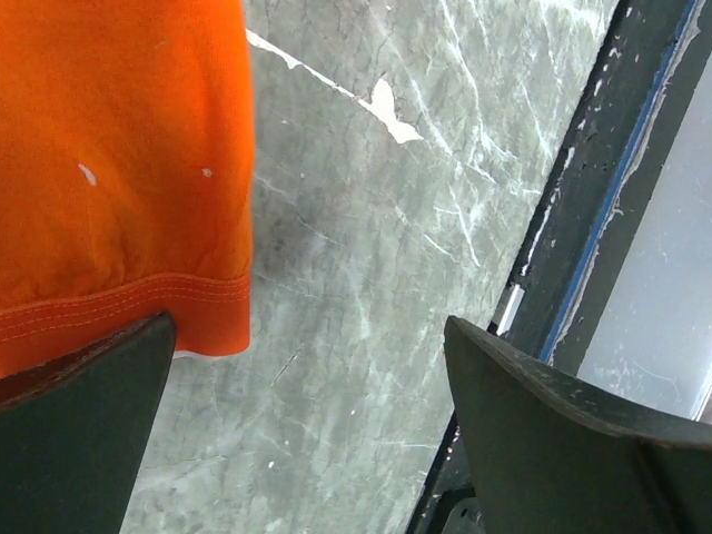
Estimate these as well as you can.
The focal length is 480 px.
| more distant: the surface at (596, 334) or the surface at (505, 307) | the surface at (596, 334) |
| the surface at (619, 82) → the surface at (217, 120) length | 0.25 meters |
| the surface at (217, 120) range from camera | 0.13 meters |
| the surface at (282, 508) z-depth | 0.21 meters |
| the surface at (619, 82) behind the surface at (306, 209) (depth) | 0.11 meters |
